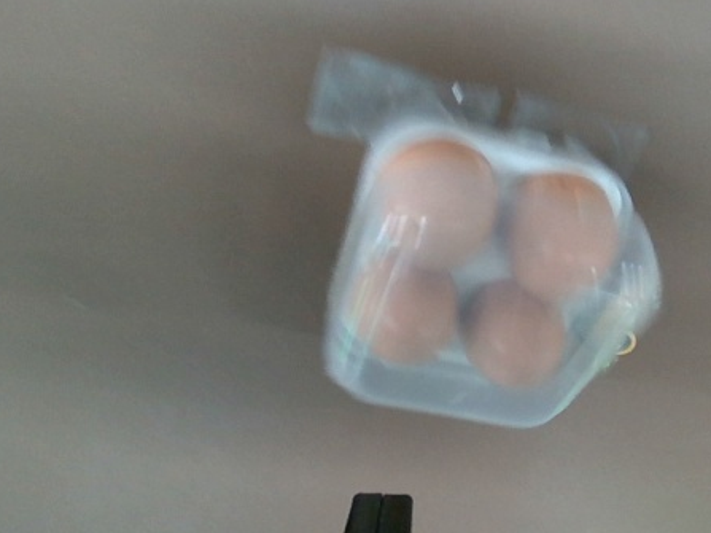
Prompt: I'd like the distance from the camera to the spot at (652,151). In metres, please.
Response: About 0.239 metres.

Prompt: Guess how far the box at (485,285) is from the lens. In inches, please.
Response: About 9.1 inches from the camera.

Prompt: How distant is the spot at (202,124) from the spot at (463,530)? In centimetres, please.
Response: About 28.4 centimetres apart.

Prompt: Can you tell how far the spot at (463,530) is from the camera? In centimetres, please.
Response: 37.2 centimetres, roughly.

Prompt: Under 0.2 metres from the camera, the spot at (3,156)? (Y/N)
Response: N.

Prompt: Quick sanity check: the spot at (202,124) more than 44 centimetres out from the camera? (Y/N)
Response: N.

